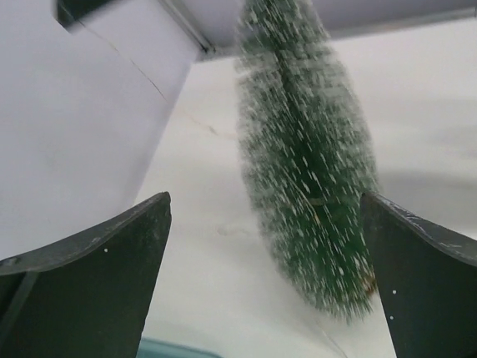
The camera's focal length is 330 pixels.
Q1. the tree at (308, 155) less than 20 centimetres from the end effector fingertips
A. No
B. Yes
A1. B

